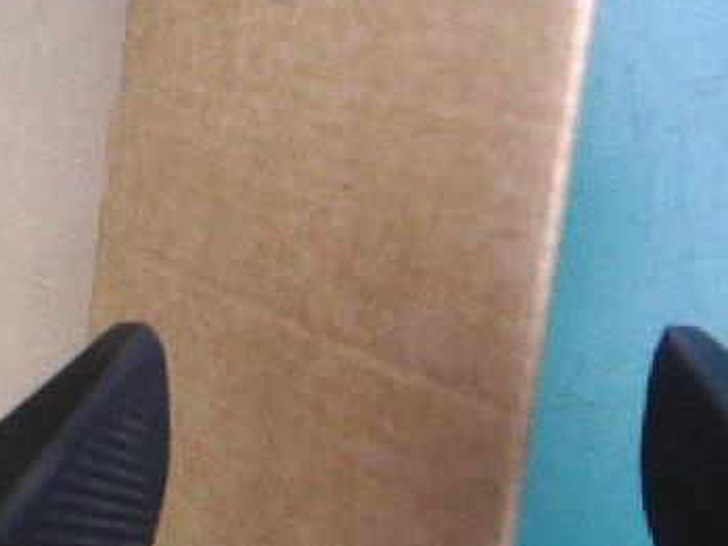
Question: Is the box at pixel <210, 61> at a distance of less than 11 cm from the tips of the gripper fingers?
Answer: yes

